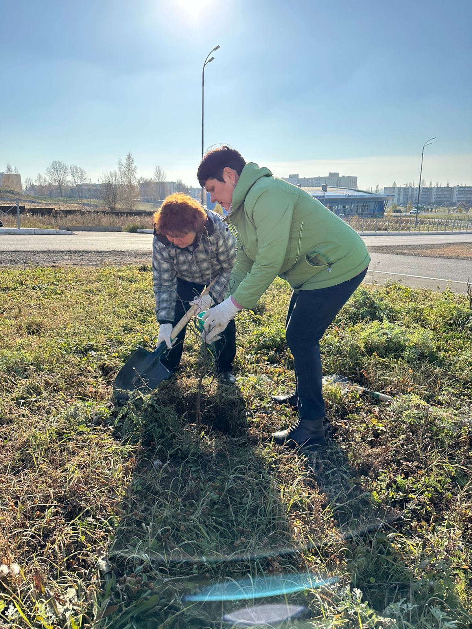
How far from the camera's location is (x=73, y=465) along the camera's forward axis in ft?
6.95

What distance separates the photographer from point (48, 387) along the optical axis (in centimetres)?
294

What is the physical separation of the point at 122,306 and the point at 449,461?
12.9ft

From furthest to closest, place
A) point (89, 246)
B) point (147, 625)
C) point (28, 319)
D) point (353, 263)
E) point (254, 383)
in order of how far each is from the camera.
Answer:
point (89, 246), point (28, 319), point (254, 383), point (353, 263), point (147, 625)

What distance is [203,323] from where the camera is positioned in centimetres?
249

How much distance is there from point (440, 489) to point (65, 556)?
1774 mm

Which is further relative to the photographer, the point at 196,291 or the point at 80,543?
the point at 196,291

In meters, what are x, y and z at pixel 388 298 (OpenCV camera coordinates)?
(2.04, -0.21, 5.58)

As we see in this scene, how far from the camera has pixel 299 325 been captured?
7.60ft

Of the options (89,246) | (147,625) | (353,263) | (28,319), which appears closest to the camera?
(147,625)

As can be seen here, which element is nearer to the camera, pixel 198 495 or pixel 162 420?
pixel 198 495

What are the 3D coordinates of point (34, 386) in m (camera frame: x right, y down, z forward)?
(-1.41, 0.50, 2.91)

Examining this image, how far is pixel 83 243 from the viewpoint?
41.9ft

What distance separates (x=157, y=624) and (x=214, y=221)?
2.47 meters

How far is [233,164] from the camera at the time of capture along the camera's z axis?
2225 millimetres

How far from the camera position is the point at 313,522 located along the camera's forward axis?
6.12 ft

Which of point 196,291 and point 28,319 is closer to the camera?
point 196,291

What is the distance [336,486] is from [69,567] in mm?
1298

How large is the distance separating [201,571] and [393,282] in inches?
247

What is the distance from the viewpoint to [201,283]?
334 centimetres

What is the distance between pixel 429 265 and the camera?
10297 millimetres

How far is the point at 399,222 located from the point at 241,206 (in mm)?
30580

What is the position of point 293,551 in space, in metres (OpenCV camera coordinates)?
(0.23, 0.97, 1.71)
